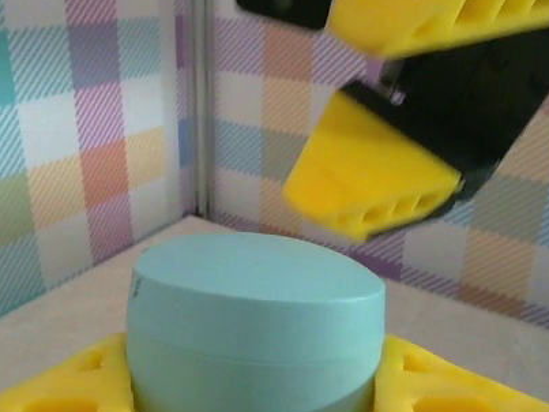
(1) What depth does the camera see point (157, 375) at? Report lengths in meters.
Solution: 0.069 m
(2) What's the camera's distance to point (469, 366)? Report lengths in meters.
Solution: 0.619 m
(3) What's the length of the vector from point (544, 341) to point (420, 409)? Report lengths in meters.
Solution: 0.682 m
